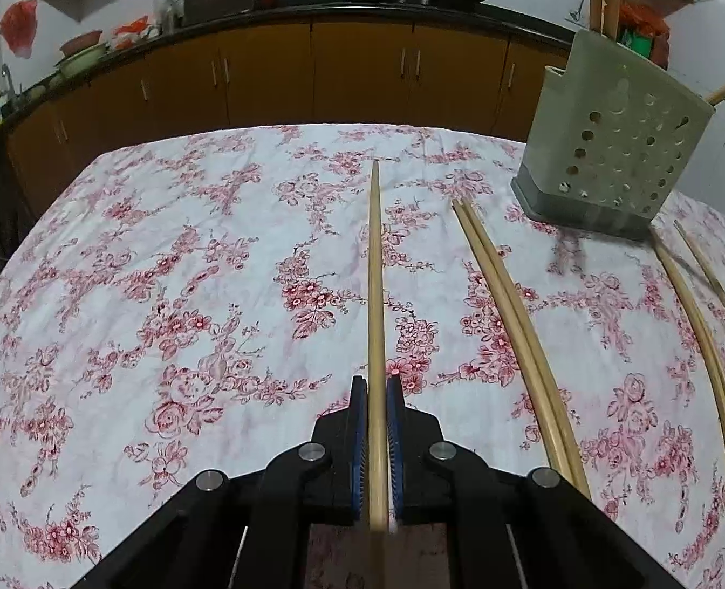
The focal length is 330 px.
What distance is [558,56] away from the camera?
92.1 centimetres

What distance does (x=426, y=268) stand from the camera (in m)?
0.177

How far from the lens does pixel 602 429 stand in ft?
0.376

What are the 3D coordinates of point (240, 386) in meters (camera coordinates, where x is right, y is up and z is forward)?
(-0.052, -0.038, 0.130)

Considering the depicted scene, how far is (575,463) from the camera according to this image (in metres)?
0.104

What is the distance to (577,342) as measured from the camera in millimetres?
146

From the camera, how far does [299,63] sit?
1.054 m

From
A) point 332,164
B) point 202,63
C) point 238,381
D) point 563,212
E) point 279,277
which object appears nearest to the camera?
point 238,381

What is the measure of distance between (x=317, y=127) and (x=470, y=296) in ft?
0.795

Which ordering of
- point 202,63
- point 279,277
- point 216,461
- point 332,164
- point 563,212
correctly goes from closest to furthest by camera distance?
point 216,461
point 279,277
point 563,212
point 332,164
point 202,63

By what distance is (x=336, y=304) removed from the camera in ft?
0.523

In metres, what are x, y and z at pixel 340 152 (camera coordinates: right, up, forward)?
(-0.019, 0.120, 0.264)

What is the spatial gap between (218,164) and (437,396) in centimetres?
25.2

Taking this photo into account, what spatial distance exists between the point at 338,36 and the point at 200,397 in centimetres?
132.1

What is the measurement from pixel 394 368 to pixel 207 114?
1.512m

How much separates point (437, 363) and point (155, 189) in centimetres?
26.1

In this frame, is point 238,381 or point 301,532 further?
point 238,381

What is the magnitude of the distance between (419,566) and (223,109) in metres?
1.550

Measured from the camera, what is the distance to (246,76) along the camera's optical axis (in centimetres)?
108.0

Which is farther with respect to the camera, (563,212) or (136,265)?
(563,212)

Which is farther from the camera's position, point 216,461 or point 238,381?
point 238,381

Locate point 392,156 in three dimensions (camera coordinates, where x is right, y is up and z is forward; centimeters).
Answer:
(2.4, 11.5, 26.1)

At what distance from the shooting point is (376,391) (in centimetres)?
12.5
